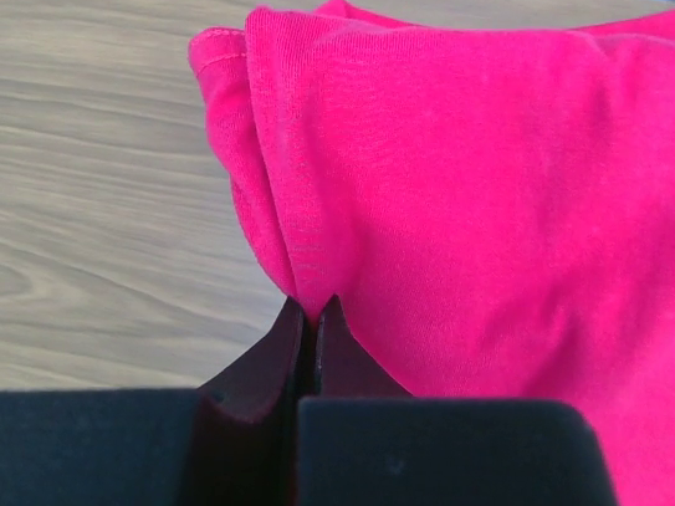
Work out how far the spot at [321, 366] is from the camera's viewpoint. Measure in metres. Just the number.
0.089
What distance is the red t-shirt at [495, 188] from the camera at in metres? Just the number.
0.158
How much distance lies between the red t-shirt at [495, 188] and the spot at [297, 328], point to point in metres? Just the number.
0.085
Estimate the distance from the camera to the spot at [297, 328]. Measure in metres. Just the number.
0.112
